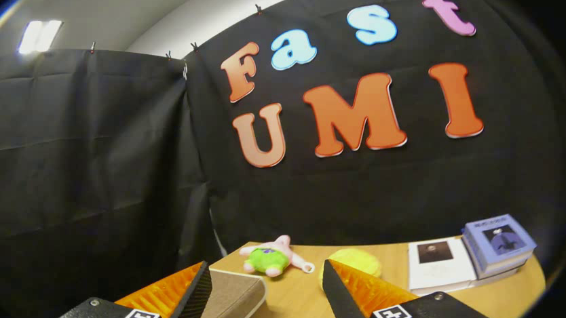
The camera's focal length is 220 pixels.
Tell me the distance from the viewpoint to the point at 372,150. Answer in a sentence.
The point at 372,150 has a depth from the camera of 77.0 centimetres.
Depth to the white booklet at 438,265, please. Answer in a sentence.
The distance from the camera to the white booklet at 438,265 is 38.6 centimetres.
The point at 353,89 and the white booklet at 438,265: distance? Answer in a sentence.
The estimated distance from the white booklet at 438,265 to the point at 353,89 is 72.4 centimetres.
